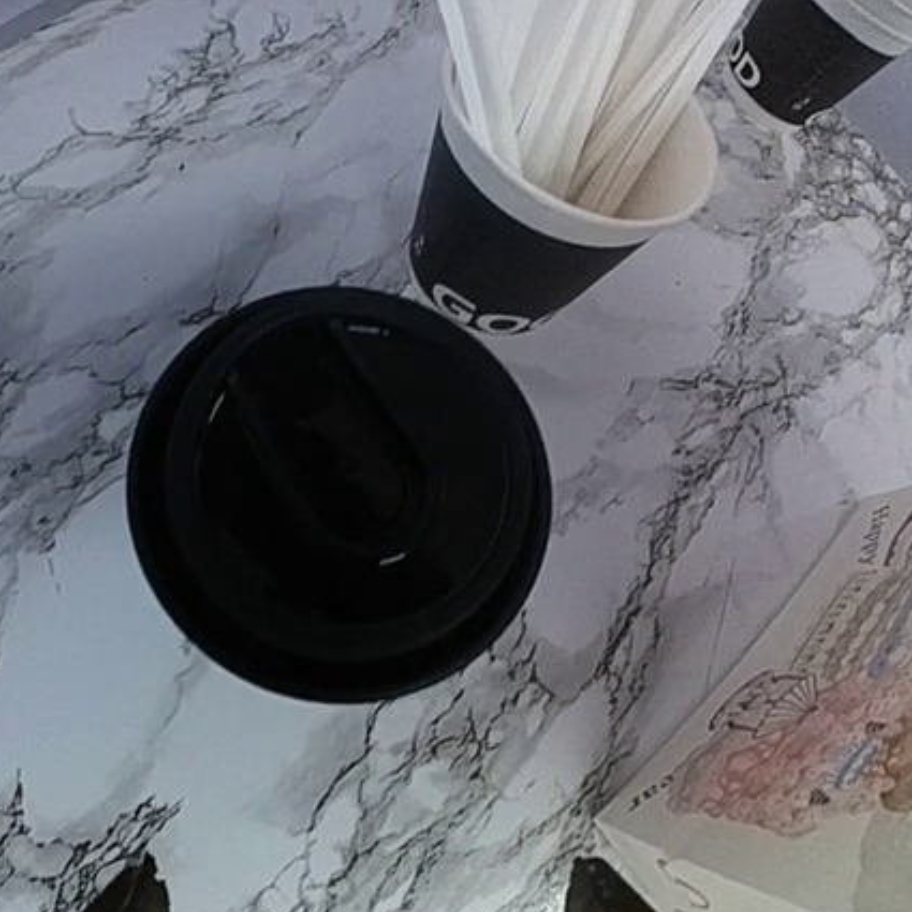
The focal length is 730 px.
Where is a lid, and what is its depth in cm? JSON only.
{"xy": [337, 479], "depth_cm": 13.7}
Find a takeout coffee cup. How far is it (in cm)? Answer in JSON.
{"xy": [505, 254], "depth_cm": 20.6}
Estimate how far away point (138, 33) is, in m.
0.29
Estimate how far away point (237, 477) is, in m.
0.13
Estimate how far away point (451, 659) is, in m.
0.14
